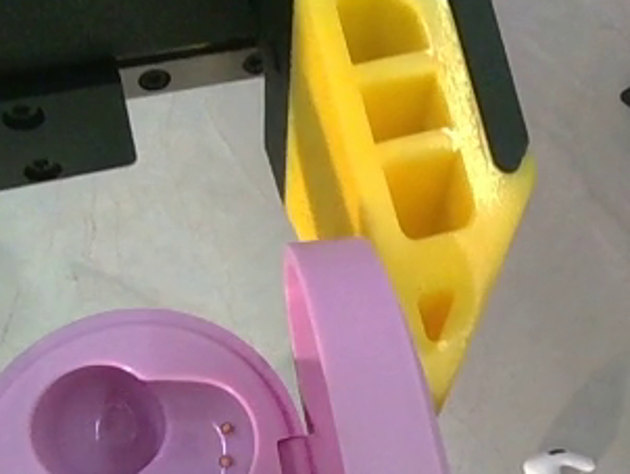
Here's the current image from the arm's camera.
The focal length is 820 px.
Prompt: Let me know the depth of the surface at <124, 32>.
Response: 14.3 centimeters

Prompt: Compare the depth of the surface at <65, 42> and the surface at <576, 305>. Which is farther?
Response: The surface at <576, 305>

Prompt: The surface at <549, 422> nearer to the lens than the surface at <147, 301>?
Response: Yes

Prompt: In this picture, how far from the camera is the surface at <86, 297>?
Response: 44.3 centimeters

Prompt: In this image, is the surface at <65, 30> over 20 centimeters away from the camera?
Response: No

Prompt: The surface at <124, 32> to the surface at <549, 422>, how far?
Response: 29.8 centimeters

